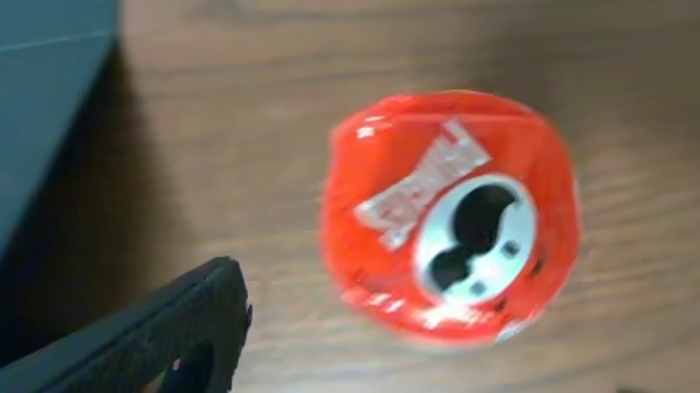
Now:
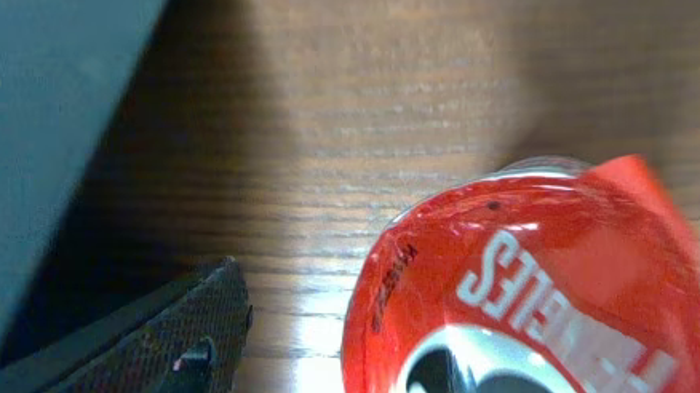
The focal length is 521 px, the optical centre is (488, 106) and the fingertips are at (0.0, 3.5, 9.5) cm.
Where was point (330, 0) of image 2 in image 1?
[218, 110]
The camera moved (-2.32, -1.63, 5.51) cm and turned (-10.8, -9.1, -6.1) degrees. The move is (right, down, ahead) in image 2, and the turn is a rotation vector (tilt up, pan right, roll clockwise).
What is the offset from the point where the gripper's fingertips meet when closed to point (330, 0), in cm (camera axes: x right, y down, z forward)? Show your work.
Match in image 1: (218, 110)
Lens distortion: small, but the parallax is too slight for a reliable depth
Depth ≈ 20.6 cm
Right of the camera = (x - centre x) * depth / focal length = (330 - 488) * 20.6 / 521 = -6.2 cm
Down from the camera = (y - centre y) * depth / focal length = (0 - 106) * 20.6 / 521 = -4.2 cm
Offset = (right, down, depth) - fingertips = (-6.2, -4.2, 20.6) - (0.0, 3.5, 9.5) = (-6.2, -7.7, 11.1) cm
Between the fingers? no
